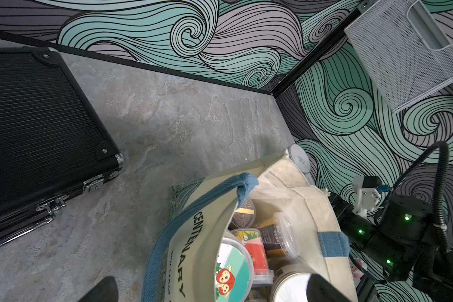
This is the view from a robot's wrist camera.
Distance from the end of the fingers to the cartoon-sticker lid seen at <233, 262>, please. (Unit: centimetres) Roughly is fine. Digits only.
12
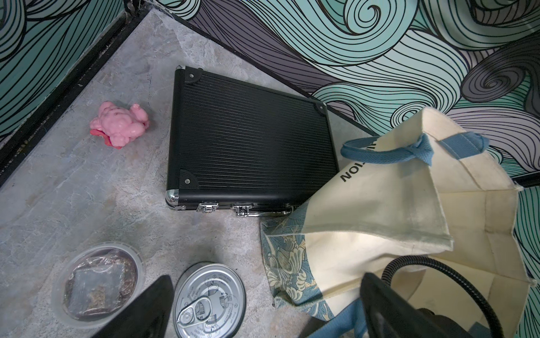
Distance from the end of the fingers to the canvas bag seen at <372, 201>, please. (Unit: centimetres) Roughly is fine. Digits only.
14
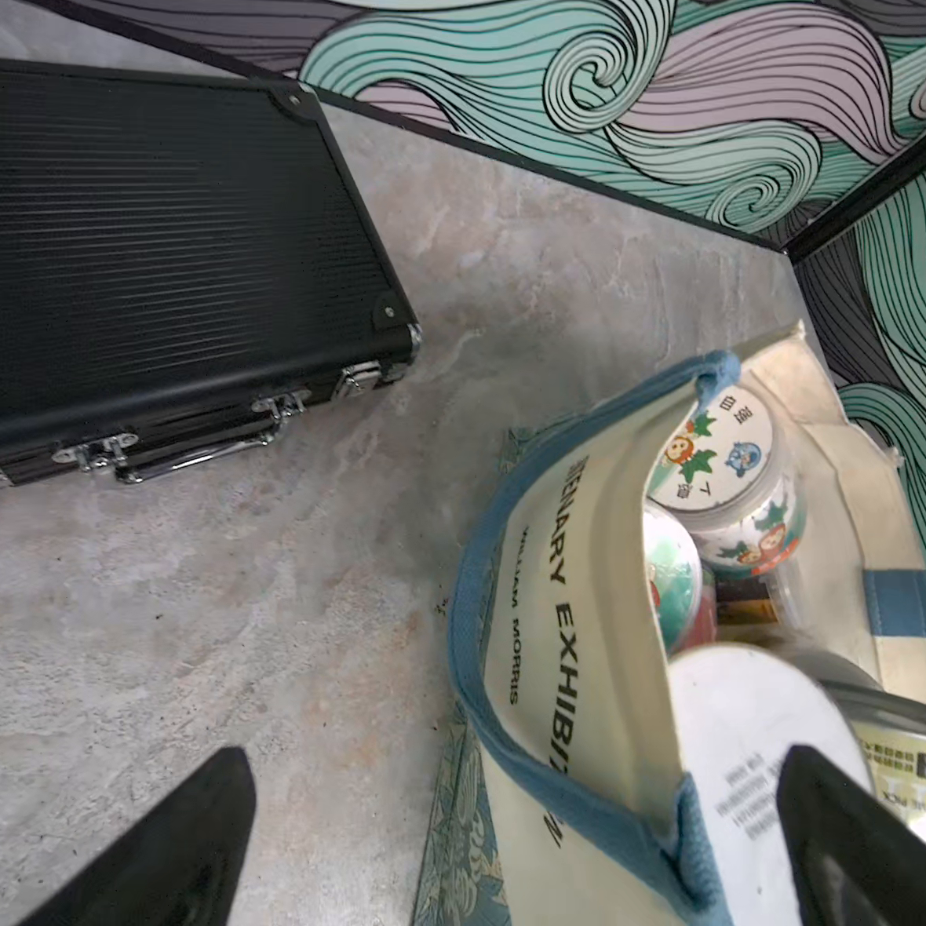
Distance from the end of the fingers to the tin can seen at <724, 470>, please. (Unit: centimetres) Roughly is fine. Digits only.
22
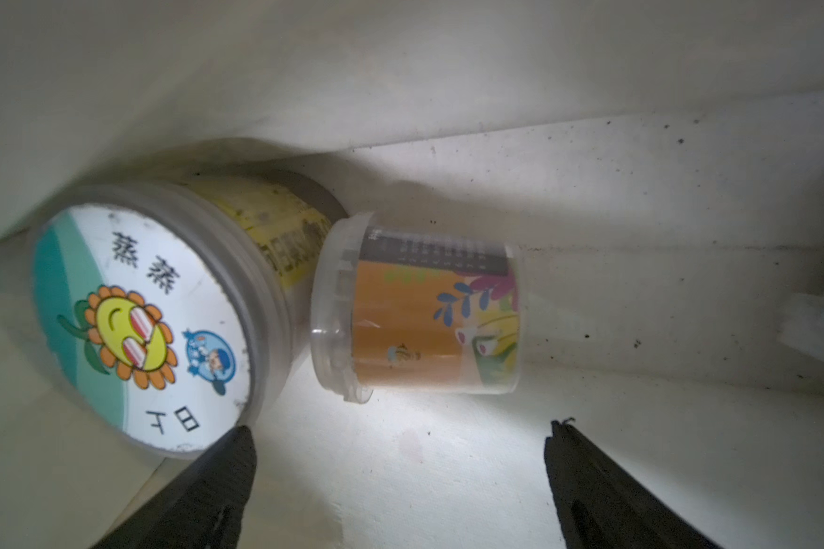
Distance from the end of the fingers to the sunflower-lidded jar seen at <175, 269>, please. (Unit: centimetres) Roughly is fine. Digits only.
8
